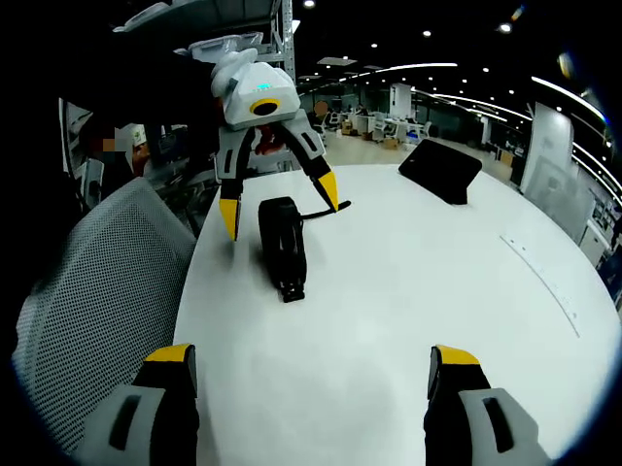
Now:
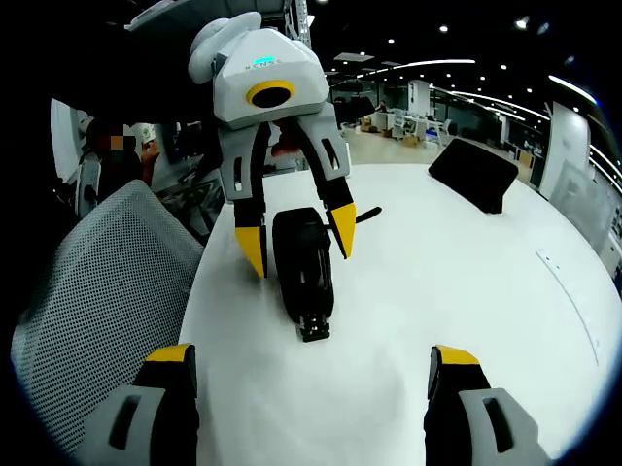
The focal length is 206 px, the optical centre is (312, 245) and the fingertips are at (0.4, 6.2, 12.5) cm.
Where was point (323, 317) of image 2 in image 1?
[299, 280]
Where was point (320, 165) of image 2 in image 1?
[303, 150]
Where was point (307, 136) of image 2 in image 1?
[290, 132]
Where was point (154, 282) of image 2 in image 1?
[152, 274]
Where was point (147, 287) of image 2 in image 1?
[147, 277]
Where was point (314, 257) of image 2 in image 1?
[290, 231]
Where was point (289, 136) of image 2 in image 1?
[271, 140]
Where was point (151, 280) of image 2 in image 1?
[149, 271]
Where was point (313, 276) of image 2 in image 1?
[289, 244]
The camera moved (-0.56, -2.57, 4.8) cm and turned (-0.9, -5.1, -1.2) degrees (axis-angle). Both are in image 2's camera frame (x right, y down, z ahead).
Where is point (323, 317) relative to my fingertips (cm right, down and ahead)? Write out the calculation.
Match in image 1: (299, 280)
Lens distortion: small
With the camera's turn undone = (299, 280) rotated by (0.9, 5.1, 1.2) degrees = (317, 277)
Disparity in y = 277 - 317 = -40 px
Pixels from centre = 277 - 245 = 32 px
Depth = (focal length * move down - pixels from centre * move ahead) / disparity = (206 * (-2.57) - 32 * 4.8) / (-40) = (-529.42 - 153.6) / (-40) = -683.02 / (-40) = 17.1 cm
Right of the camera: about 0.9 cm
Down from the camera: about 6.2 cm
Offset = (right, down, depth) - fingertips = (0.9, 6.2, 17.1) - (0.4, 6.2, 12.5) = (0.5, 0.0, 4.6) cm
Between the fingers? no
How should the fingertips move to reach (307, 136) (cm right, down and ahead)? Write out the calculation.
Match in image 1: (290, 132)
Lens distortion: too large to triangulate
Depth by eye: about 14.3 cm
Right of the camera: about -0.4 cm
Down from the camera: about -8.4 cm
Offset = (right, down, depth) - fingertips = (-0.4, -8.4, 14.3) - (0.4, 6.2, 12.5) = (-0.8, -14.6, 1.8) cm
Between the fingers? no
